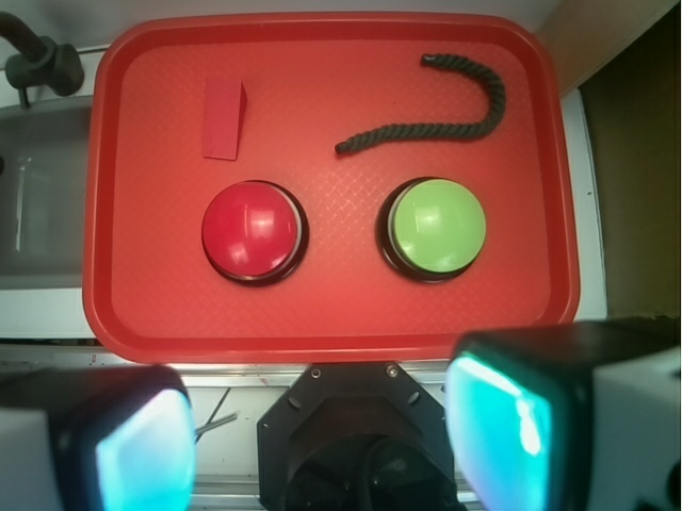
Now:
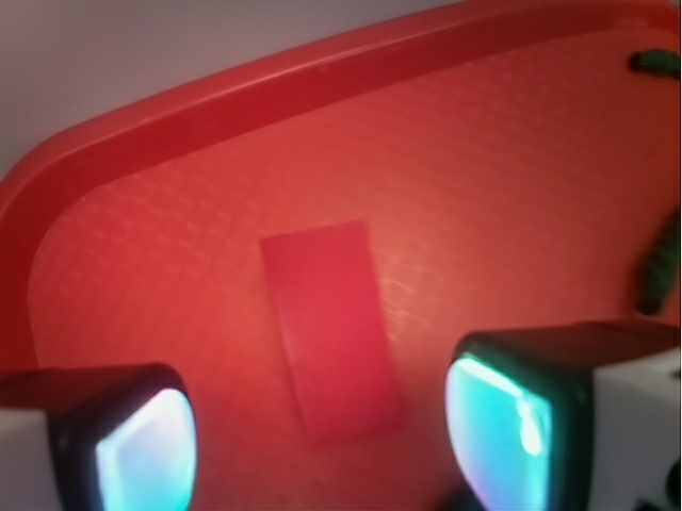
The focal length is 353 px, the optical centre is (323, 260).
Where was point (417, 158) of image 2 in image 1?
[294, 66]
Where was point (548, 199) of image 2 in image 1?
[339, 101]
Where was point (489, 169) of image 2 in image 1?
[321, 81]
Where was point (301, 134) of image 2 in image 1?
[252, 41]
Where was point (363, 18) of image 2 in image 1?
[293, 0]
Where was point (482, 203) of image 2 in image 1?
[311, 93]
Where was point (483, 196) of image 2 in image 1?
[313, 90]
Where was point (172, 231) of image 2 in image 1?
[188, 63]
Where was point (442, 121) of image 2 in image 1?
[313, 55]
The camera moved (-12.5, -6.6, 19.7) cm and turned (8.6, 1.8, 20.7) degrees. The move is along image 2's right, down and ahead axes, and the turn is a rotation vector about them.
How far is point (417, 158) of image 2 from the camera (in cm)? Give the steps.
In image 1: (294, 66)
Lens distortion: small
With the camera's turn undone = (294, 66) rotated by (-8.6, -1.8, -20.7) degrees = (231, 151)
Disparity in x = 231 - 417 = -186 px
Pixels from centre = 231 - 323 = -92 px
Depth = (focal length * move right - pixels from centre * move ahead) / disparity = (353 * (-12.5) - (-92) * 19.7) / (-186) = (-4412.5 - (-1812.4)) / (-186) = -2600.1 / (-186) = 14.0 cm
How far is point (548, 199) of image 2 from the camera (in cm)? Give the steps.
In image 1: (339, 101)
Lens distortion: too large to triangulate
Estimated depth: about 13.1 cm
